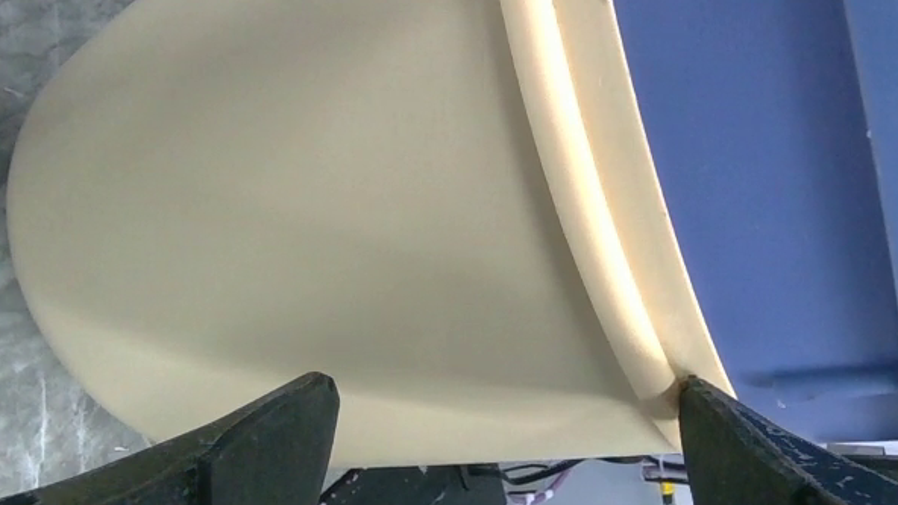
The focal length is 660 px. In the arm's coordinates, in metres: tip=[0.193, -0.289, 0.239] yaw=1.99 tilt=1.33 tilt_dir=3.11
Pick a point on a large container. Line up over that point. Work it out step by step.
Large container: at (337, 191)
Going straight down, the gripper lands at: (18, 397)
Error right in the picture: about -0.026 m (measured parallel to the ground, though from here the point appears right of the landing spot)
Error up in the picture: about 0.042 m
Picture right, in the arm's axes = (cos(yaw), sin(yaw)) = (cos(1.99), sin(1.99)) = (-0.407, 0.913)
Picture up, in the arm's axes = (-sin(yaw), cos(yaw)) = (-0.913, -0.407)
Move = error right * picture right + error up * picture up = -0.026 * (-0.407, 0.913) + 0.042 * (-0.913, -0.407) = (-0.028, -0.041) m
New position = tip + move = (0.193, -0.289) + (-0.028, -0.041) = (0.165, -0.330) m
Length of the move = sqrt((-0.028)^2 + (-0.041)^2) = 0.050 m
Lined up before the move (within 0.02 m)? 0.050 >= 0.02, so no
